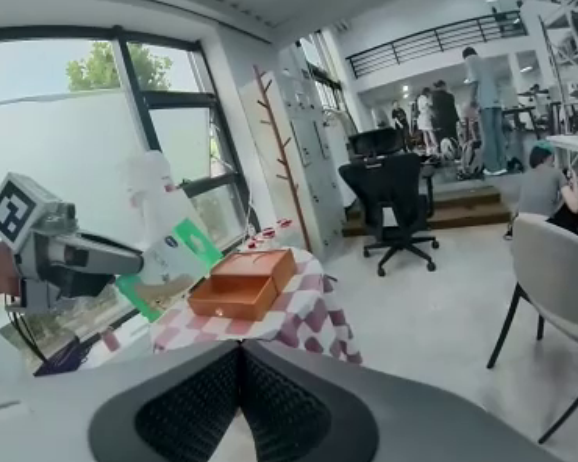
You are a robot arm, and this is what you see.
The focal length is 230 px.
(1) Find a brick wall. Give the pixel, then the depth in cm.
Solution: Not visible.
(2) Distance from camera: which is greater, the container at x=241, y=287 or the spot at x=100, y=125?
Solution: The spot at x=100, y=125.
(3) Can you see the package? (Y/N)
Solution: Y.
